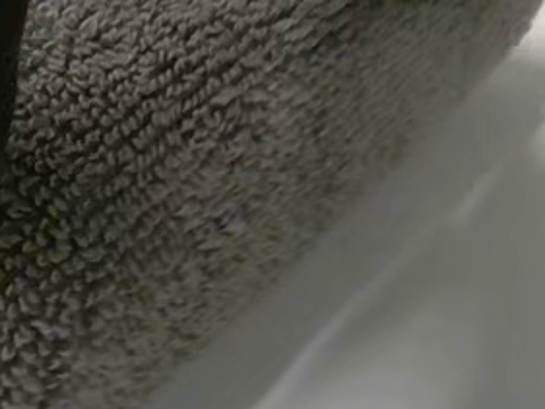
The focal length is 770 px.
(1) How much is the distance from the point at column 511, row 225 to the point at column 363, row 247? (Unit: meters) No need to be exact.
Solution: They're about 0.05 m apart.
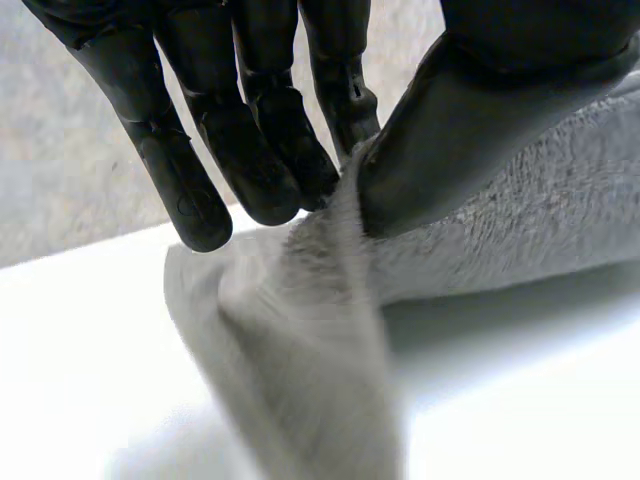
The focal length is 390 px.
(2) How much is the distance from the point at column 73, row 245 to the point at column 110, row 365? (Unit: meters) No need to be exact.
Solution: They're about 0.36 m apart.
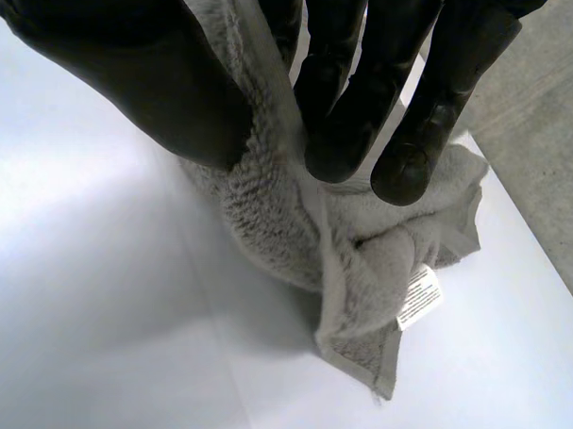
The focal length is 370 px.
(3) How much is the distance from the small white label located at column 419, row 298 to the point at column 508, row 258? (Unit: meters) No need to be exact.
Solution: They're about 0.20 m apart.
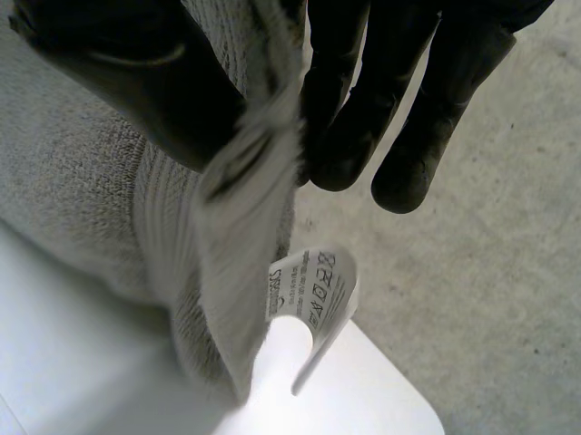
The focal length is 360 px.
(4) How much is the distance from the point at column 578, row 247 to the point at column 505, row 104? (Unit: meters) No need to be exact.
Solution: They're about 0.26 m apart.
